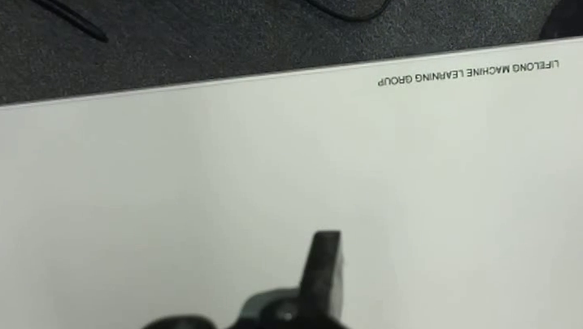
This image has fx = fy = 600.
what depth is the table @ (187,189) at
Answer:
544mm
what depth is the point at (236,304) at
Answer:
567mm
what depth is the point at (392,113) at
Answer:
516mm
